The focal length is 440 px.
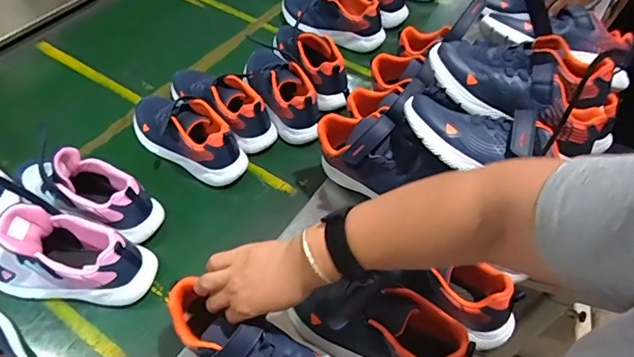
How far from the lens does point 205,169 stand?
0.734 meters

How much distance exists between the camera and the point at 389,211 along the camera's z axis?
1.201 feet

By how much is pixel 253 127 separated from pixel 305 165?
11.3cm

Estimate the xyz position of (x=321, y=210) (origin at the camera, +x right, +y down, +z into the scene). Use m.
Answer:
(0.007, 0.051, 0.693)

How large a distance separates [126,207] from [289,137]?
305 mm

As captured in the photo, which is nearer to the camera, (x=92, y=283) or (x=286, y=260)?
(x=286, y=260)

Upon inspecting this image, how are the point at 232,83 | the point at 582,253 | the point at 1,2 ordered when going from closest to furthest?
the point at 582,253 < the point at 232,83 < the point at 1,2

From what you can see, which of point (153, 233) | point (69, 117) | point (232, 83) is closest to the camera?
point (153, 233)

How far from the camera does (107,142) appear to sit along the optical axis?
2.664 feet

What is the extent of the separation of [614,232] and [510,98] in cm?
37.8

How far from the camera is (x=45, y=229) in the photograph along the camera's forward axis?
1.973 feet

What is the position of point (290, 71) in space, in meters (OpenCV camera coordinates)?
(-0.050, -0.202, 0.842)

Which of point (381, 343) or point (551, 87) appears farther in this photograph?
point (551, 87)

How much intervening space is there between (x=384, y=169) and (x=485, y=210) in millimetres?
277

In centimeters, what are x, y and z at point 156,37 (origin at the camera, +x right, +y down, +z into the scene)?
(-41.5, -36.5, 115.3)

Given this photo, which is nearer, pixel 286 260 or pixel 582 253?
pixel 582 253

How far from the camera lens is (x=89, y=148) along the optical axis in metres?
0.821

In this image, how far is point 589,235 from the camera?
0.248 metres

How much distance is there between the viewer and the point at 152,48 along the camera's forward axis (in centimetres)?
115.8

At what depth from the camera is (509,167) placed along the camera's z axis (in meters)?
0.328

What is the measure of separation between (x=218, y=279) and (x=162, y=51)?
883mm

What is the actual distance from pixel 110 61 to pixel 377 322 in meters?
1.007

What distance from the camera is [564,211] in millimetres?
266
